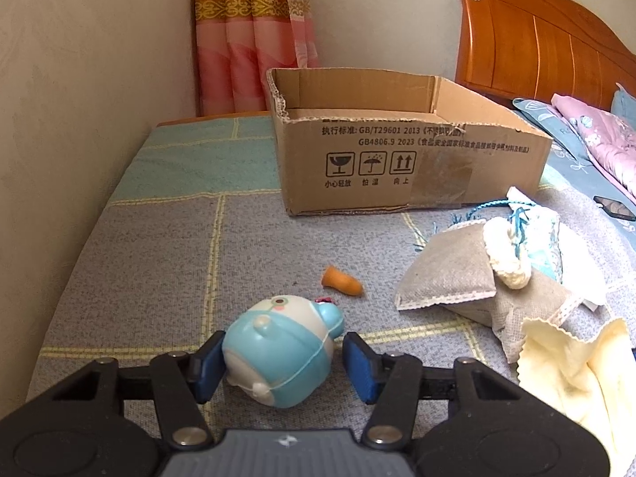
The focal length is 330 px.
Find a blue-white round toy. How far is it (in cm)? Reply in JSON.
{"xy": [277, 349], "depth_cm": 10.9}
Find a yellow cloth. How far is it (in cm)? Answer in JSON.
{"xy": [561, 357], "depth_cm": 11.8}
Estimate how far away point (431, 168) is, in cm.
22.5
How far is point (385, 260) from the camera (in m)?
0.211
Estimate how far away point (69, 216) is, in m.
0.224
